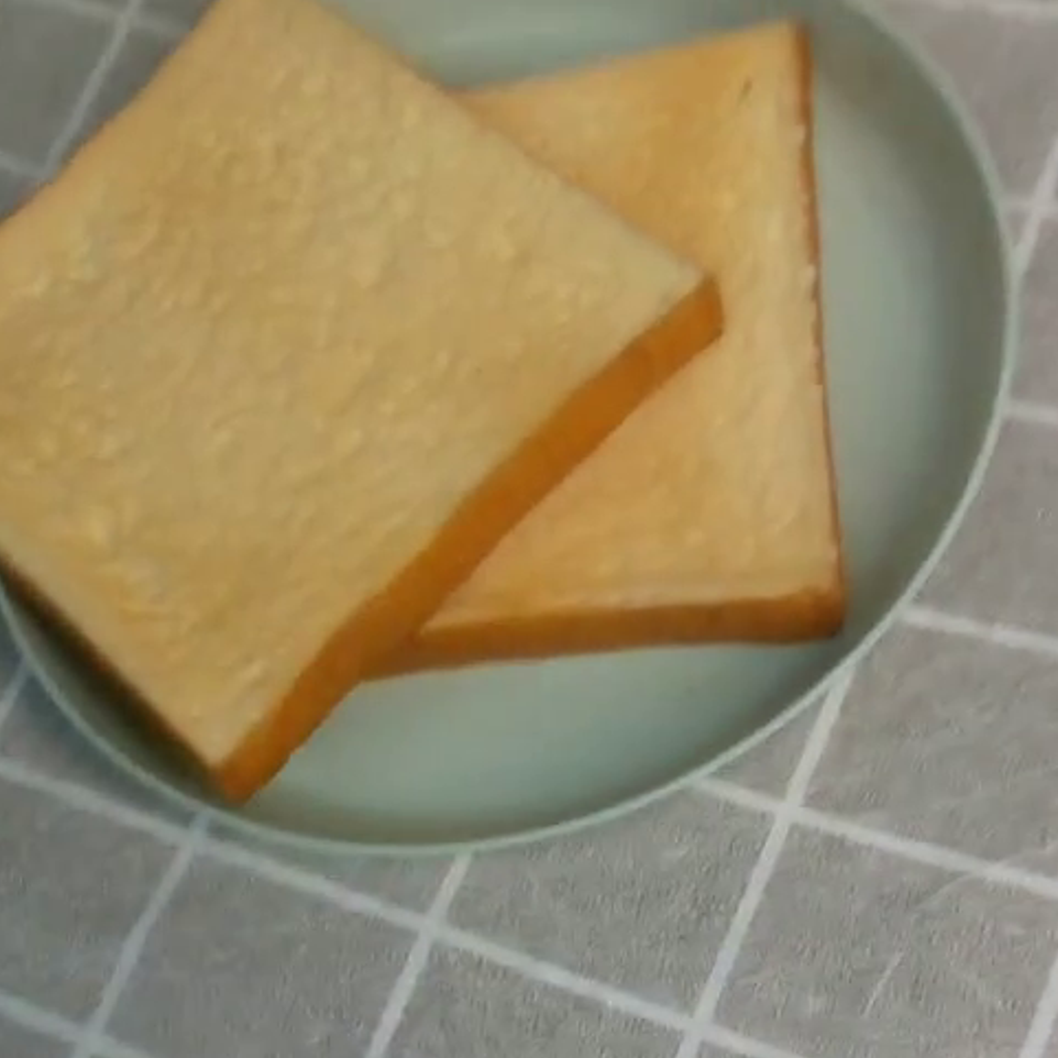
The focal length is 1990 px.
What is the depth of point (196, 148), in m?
0.360
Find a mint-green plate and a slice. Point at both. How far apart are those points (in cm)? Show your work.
Mint-green plate: at (471, 757), depth ~ 34.1 cm
Slice: at (267, 366), depth ~ 34.0 cm
Offset across the image ~ 7.5 cm
Depth offset = 34.1 - 34.0 = 0.1 cm
Total distance = sqrt(offset across the image**2 + depth offset**2) = sqrt(7.5**2 + 0.1**2) = 7.5 cm
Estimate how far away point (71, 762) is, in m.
0.365
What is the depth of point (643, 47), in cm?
37.6
